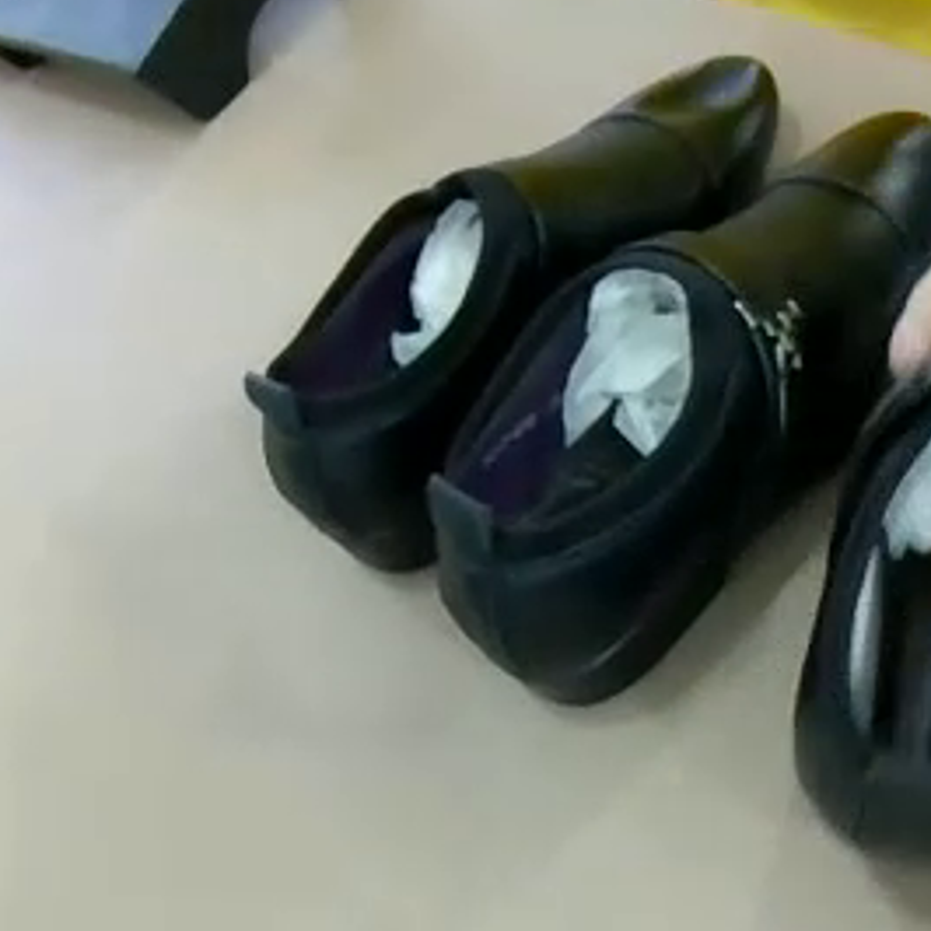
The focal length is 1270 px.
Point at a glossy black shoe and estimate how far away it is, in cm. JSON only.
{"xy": [565, 519], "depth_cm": 36.6}
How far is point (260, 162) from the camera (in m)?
0.64
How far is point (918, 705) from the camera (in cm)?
29.9
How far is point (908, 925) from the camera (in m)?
0.36
